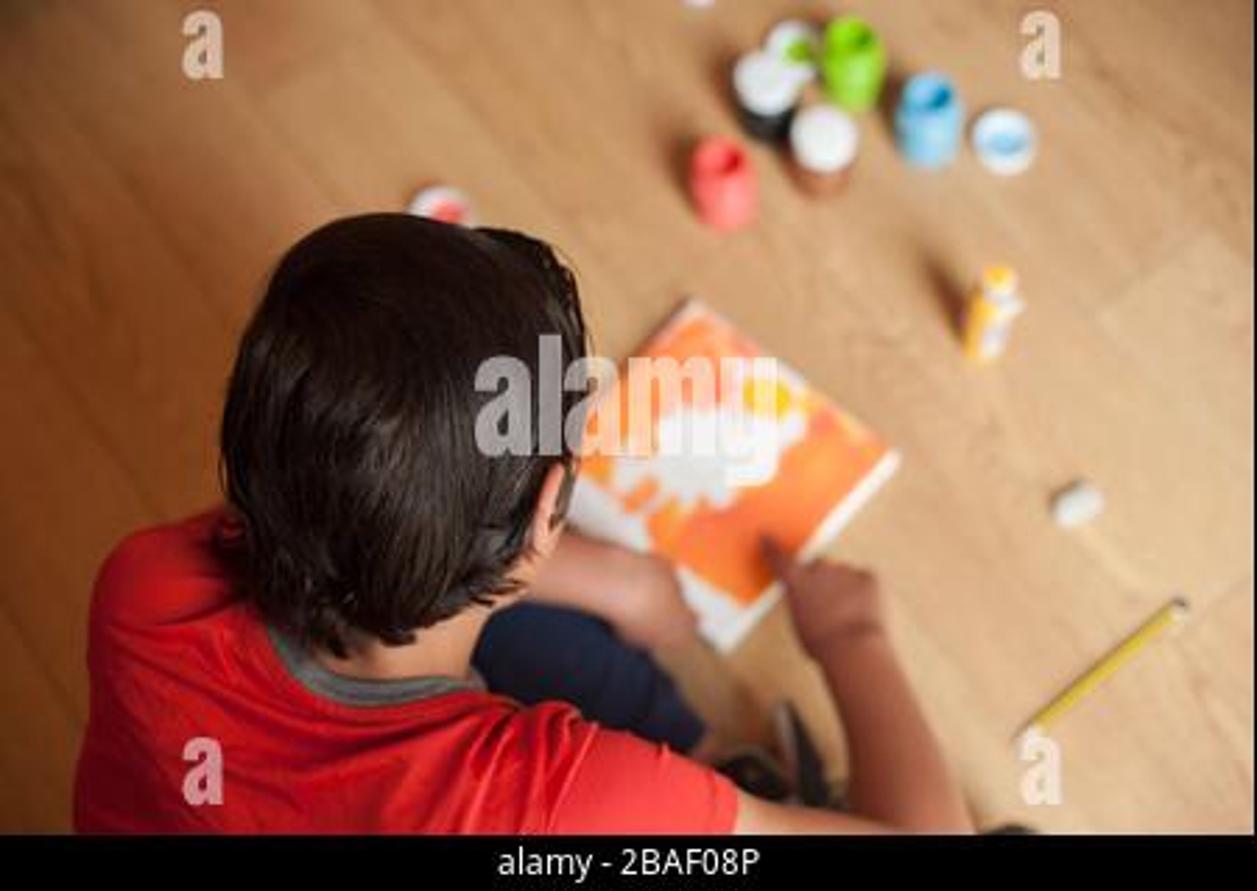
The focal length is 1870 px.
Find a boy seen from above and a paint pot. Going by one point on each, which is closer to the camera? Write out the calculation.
Boy seen from above: at (437, 593), depth ≈ 103.5 cm
Paint pot: at (928, 121), depth ≈ 147.4 cm
Compare the depths: 103.5 < 147.4
Closer: boy seen from above
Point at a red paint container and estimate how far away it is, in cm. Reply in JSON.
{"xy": [722, 182], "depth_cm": 145.6}
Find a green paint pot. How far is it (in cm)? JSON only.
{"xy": [853, 62], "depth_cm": 147.8}
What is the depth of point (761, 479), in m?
1.41
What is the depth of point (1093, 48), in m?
1.47
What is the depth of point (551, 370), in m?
1.01
